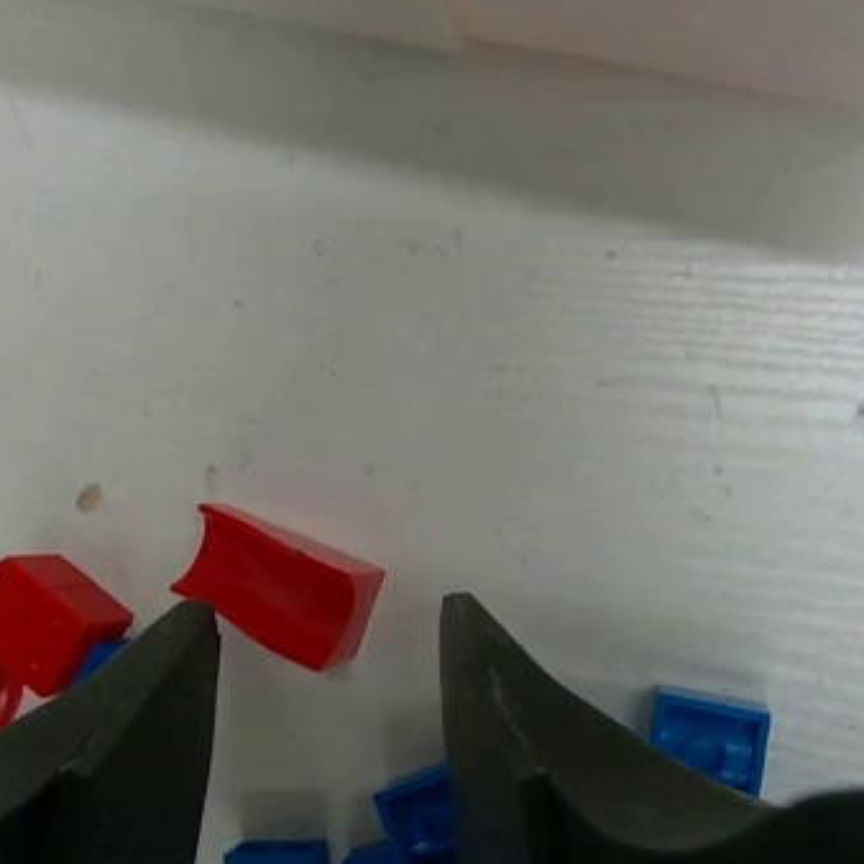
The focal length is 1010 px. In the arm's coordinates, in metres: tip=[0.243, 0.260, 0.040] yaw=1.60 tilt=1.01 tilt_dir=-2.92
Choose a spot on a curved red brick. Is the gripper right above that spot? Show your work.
Curved red brick: at (282, 584)
Where the gripper would land: (346, 616)
Error right in the image ≈ -0.011 m
Error up in the image ≈ 0.005 m
Image right, in the arm's axes = (cos(yaw), sin(yaw)) = (cos(1.60), sin(1.60)) = (-0.029, 1.000)
Image up, in the arm's axes = (-sin(yaw), cos(yaw)) = (-1.000, -0.029)
Move = error right * image right + error up * image up = -0.011 * (-0.029, 1.000) + 0.005 * (-1.000, -0.029) = (-0.005, -0.011) m
Goal = tip + move = (0.243, 0.260) + (-0.005, -0.011) = (0.238, 0.249) m
Length of the move = sqrt((-0.005)^2 + (-0.011)^2) = 0.012 m
Lined up (within 0.02 m)? 0.012 < 0.02, so yes
